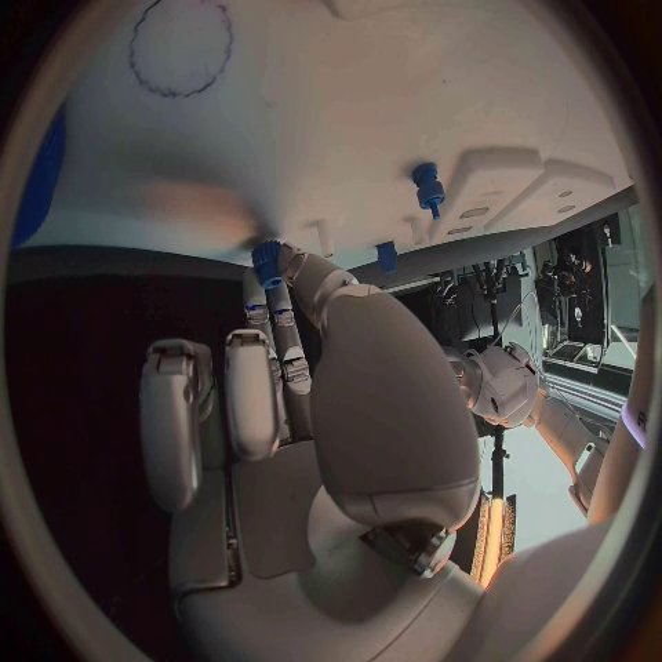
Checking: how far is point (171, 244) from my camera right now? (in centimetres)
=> The depth is 7.8 cm.
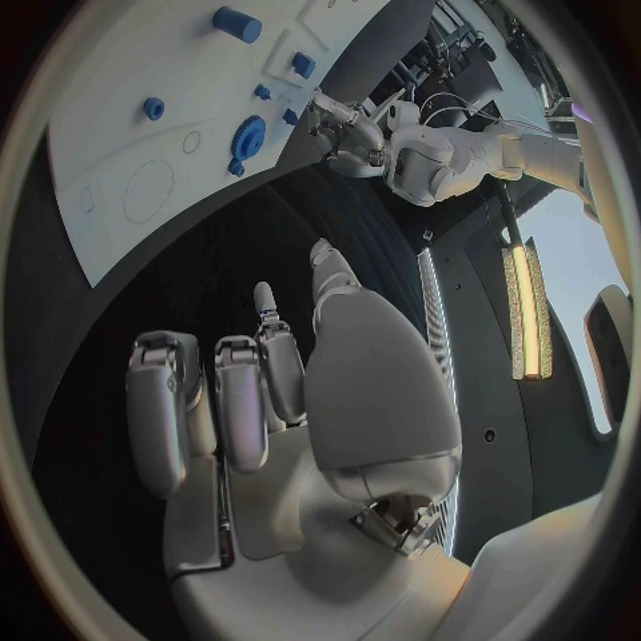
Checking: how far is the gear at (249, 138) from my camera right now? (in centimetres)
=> The depth is 19.0 cm.
